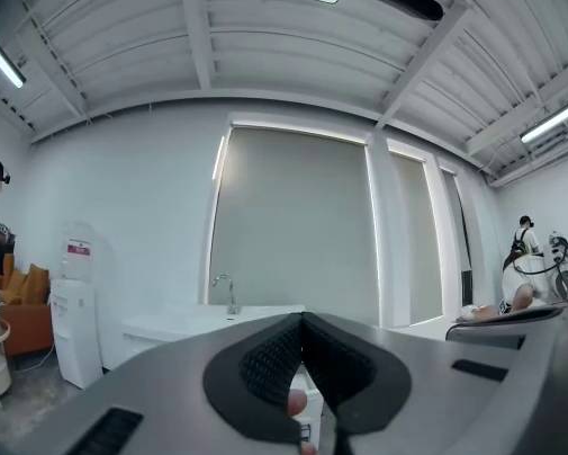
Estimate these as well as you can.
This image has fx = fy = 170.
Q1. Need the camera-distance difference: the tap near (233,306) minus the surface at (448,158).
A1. -0.73 m

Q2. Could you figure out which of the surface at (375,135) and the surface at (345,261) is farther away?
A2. the surface at (375,135)

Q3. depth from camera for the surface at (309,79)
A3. 1.37 m

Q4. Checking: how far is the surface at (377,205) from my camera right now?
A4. 1.55 m

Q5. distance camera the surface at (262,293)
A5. 1.28 m

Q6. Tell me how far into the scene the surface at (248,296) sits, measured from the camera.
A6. 1.27 m

